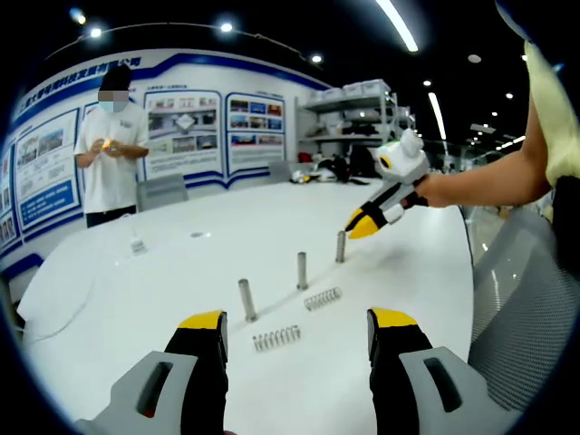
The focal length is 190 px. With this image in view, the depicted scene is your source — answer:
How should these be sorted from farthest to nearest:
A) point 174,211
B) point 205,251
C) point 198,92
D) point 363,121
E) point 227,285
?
1. point 363,121
2. point 198,92
3. point 174,211
4. point 205,251
5. point 227,285

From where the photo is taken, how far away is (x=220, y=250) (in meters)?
0.395

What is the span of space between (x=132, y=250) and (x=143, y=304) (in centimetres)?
20.4

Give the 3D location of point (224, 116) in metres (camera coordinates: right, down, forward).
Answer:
(-0.858, -1.311, 2.004)

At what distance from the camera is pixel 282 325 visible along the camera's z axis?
206mm

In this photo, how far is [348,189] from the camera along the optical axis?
3.539 ft

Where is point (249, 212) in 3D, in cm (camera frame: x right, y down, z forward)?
(-15.7, -3.5, 67.3)

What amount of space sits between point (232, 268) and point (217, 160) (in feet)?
7.038

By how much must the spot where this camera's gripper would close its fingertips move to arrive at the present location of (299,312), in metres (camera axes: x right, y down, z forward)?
(0.004, 0.057, 0.113)

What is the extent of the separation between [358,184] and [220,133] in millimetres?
1747

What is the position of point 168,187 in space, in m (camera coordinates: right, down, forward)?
(-0.983, -0.276, 1.254)

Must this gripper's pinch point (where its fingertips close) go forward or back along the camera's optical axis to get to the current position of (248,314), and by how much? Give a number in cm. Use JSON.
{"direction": "forward", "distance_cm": 9.4}

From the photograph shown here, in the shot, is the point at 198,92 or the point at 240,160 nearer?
the point at 198,92

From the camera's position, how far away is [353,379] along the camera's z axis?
0.427 ft

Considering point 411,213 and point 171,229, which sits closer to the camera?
point 171,229

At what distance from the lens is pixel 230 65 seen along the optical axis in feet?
5.908

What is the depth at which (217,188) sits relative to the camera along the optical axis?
2.217 meters

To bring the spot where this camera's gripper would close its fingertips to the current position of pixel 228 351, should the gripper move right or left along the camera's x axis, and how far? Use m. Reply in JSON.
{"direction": "left", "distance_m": 0.074}

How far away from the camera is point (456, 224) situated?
1.621ft

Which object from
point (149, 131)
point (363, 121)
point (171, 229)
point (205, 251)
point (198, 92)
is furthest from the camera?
point (363, 121)

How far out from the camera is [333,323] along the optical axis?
0.673 ft

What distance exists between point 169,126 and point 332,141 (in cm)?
252.9

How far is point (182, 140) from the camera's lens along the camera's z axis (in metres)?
1.747

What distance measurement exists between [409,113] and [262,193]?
9.746 feet

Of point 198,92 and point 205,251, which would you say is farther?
point 198,92

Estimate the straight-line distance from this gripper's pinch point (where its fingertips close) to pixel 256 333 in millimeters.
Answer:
115

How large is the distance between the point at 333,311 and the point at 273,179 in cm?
239.0
